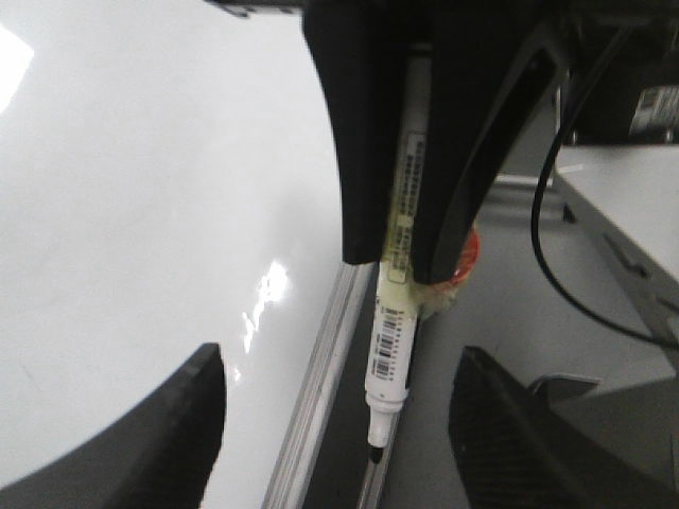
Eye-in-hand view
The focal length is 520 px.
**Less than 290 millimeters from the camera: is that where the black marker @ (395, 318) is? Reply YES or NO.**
YES

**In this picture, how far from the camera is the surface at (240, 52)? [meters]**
0.331 meters

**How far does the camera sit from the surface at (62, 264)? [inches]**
10.2 inches

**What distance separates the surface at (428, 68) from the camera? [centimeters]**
11.3 centimeters

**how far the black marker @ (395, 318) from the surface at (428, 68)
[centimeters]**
6.5 centimeters

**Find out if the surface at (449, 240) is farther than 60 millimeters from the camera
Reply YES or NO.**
YES

